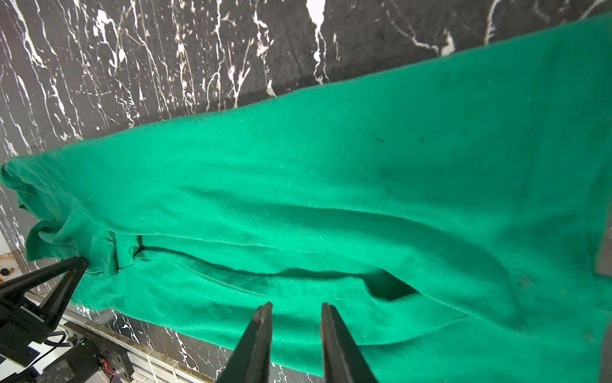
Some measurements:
Query: The distance from the gripper fingertips to the green cloth located at x=404, y=194 is what (inches)?
Result: 3
